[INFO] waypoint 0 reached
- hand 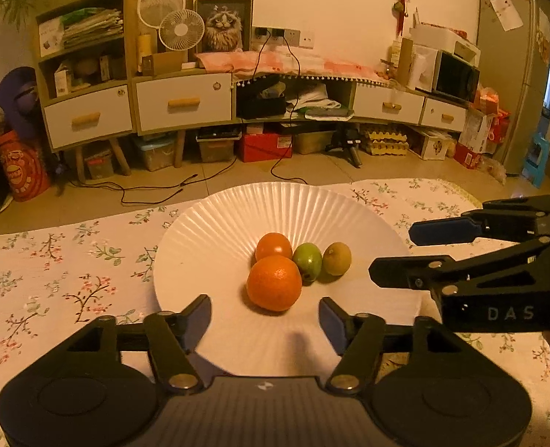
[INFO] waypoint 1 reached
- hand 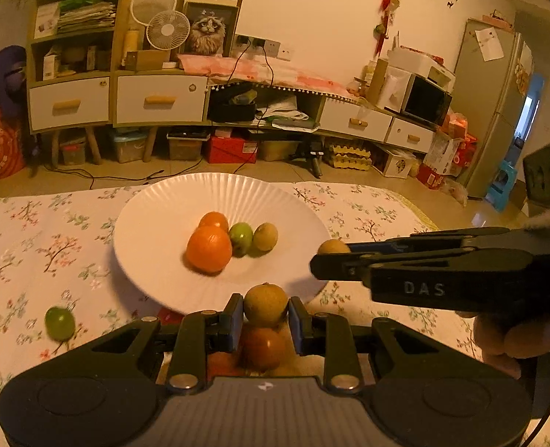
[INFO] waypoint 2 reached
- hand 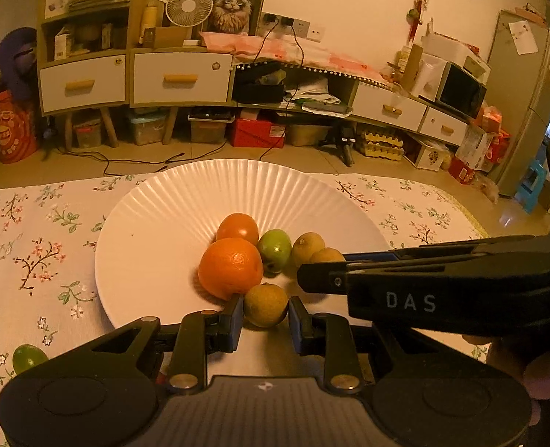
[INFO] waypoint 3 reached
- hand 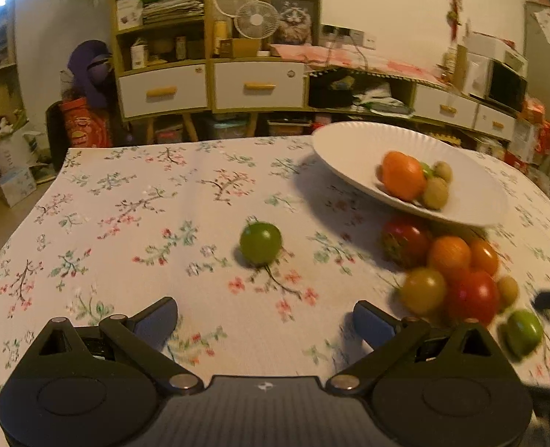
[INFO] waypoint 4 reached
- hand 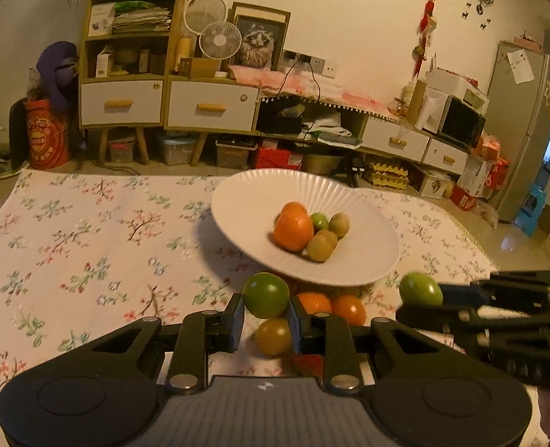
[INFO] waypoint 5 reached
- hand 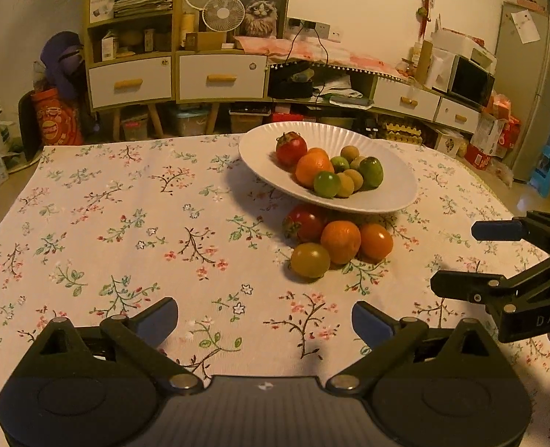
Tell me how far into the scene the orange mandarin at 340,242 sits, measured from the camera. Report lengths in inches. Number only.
8.5
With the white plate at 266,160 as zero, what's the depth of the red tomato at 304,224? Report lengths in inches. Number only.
-2.9
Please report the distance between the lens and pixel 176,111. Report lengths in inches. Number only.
42.7
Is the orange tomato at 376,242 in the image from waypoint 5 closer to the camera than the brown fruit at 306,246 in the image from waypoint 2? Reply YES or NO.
NO.
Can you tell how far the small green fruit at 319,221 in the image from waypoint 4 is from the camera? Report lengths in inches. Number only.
12.1
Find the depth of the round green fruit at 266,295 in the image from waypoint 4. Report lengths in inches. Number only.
5.6
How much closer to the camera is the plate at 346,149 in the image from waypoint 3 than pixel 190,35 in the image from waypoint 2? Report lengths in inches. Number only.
23.7
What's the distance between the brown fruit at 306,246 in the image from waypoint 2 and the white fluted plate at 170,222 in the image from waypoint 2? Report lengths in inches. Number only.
4.1
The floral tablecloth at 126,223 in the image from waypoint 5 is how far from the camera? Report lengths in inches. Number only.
9.3
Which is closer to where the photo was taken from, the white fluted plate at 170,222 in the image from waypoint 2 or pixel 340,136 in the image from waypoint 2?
white fluted plate at 170,222 in the image from waypoint 2
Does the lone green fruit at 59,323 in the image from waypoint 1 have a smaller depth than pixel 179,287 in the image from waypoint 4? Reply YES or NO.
YES.
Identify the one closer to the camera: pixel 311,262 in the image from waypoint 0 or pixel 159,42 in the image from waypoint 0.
pixel 311,262 in the image from waypoint 0
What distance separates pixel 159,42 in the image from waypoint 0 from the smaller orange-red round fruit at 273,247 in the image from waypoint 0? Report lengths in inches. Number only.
43.5
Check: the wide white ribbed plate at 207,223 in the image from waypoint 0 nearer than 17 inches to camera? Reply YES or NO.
YES.
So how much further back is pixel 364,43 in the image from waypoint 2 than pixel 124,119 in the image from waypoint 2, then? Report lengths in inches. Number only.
8.7
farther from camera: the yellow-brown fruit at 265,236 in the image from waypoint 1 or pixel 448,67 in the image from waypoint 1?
pixel 448,67 in the image from waypoint 1
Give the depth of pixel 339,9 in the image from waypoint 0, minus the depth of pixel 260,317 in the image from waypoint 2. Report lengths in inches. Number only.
35.8
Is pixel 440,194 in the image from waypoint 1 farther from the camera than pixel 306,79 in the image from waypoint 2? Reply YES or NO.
YES.
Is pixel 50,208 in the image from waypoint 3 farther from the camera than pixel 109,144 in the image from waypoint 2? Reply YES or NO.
NO.
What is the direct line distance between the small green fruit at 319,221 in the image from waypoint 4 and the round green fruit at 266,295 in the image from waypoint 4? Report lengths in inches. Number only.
7.0
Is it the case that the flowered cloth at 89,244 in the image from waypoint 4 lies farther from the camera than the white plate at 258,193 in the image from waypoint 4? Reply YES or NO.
NO.
